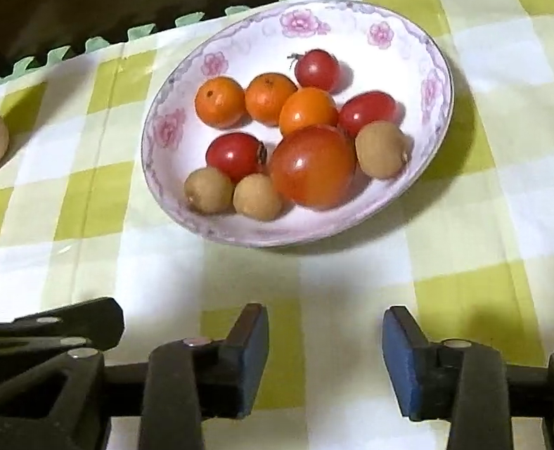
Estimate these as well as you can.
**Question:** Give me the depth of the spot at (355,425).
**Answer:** 22.0 cm

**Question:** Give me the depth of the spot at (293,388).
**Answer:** 23.7 cm

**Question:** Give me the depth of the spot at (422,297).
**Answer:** 24.1 cm

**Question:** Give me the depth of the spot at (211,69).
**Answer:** 33.5 cm

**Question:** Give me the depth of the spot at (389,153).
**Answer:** 25.0 cm

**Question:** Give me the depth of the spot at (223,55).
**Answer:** 33.6 cm

